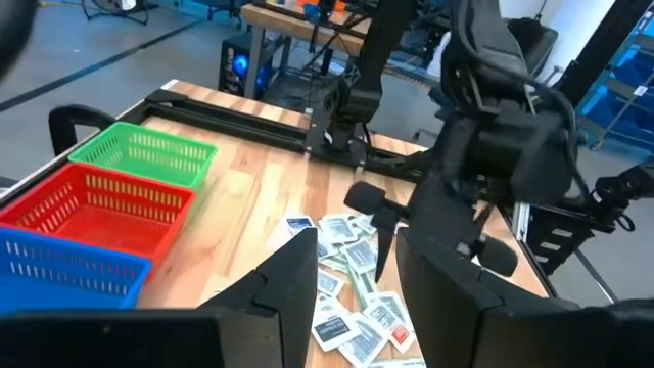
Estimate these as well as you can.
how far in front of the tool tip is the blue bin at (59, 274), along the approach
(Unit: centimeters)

about 18cm

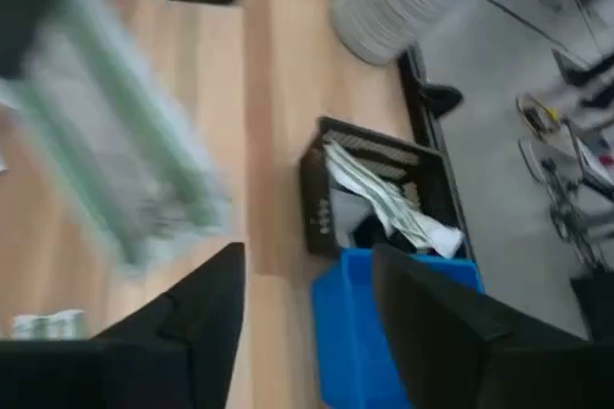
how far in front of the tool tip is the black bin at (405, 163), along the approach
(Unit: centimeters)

about 28cm

